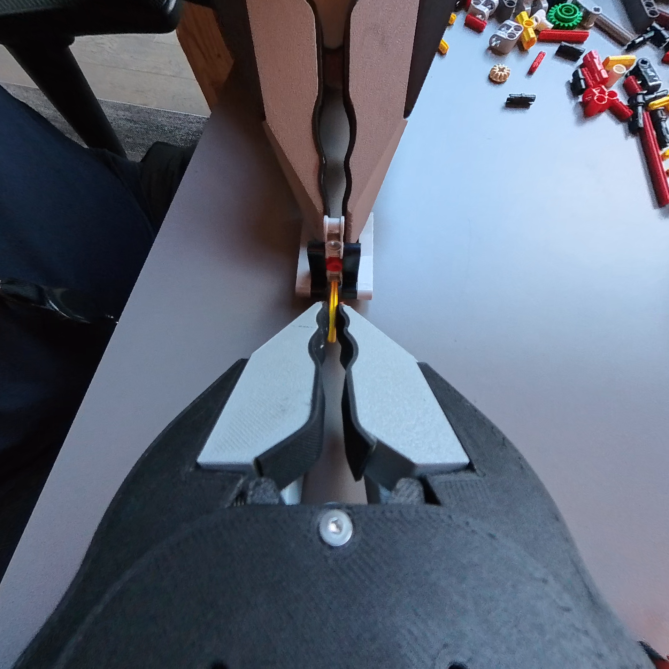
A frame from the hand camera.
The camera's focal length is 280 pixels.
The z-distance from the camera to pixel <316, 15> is 10.4 centimeters.
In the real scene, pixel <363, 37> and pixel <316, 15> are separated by 1.9 centimeters, point to point.
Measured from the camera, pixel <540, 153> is 17.5 centimeters away.
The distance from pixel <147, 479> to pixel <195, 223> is 15.4 centimeters.
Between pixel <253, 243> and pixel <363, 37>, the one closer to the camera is pixel <363, 37>.
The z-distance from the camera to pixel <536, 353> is 14.6 centimeters.
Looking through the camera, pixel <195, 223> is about 17.0 centimeters away.
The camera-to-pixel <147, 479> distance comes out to 6.1 centimeters.
